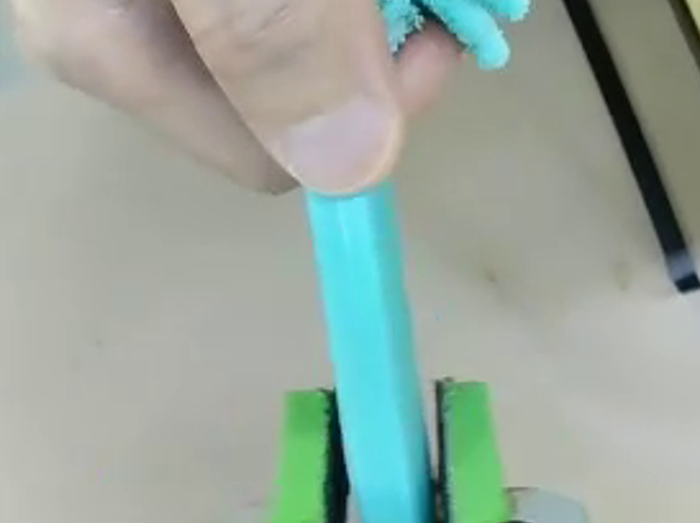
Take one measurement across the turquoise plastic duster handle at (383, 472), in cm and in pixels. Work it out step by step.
Real size ≈ 1.1 cm
Edge pixels: (350, 478), (428, 466)
Size in pixels = √((428 − 350)² + (478 − 466)²) = 79 px
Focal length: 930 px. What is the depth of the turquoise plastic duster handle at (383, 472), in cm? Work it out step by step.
Distance = focal length × real size ÷ size in pixels = 930 × 1.1 ÷ 79 = 12.9 cm
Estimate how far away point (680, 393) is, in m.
0.386
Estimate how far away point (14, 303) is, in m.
0.453
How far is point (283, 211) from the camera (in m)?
0.436
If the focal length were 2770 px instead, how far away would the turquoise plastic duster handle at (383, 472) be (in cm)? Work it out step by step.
Distance = focal length × real size ÷ size in pixels = 2770 × 1.1 ÷ 79 = 38.6 cm
